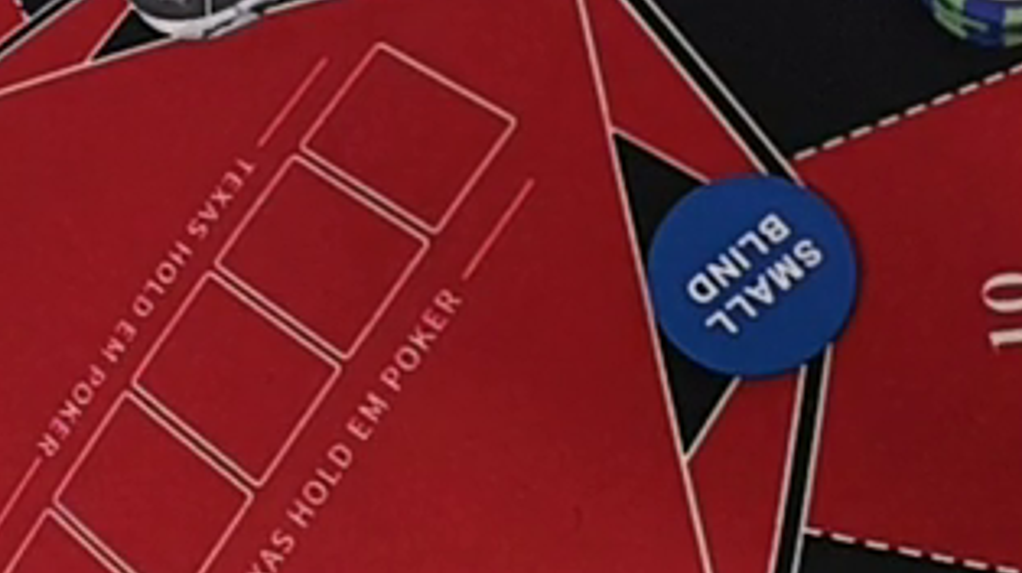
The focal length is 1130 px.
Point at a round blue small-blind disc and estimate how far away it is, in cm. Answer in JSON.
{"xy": [753, 262], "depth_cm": 25.8}
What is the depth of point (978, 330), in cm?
25.1
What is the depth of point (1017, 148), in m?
0.27
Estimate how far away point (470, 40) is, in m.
0.29
